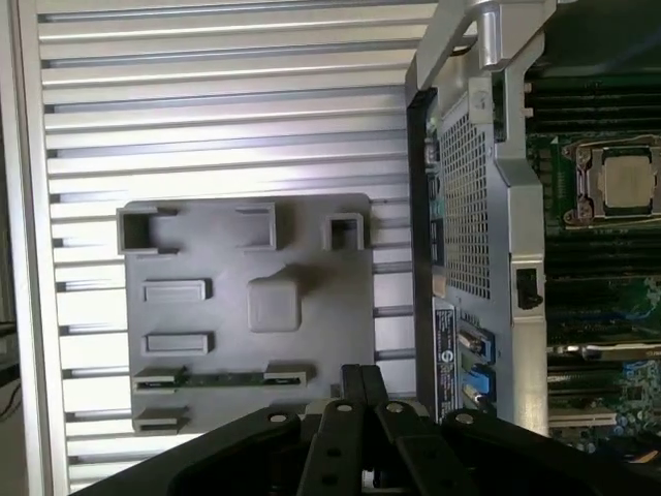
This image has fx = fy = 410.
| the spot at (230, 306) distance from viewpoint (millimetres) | 357 |
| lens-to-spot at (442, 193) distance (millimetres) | 307 |
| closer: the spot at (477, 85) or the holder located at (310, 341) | spot at (477, 85) |
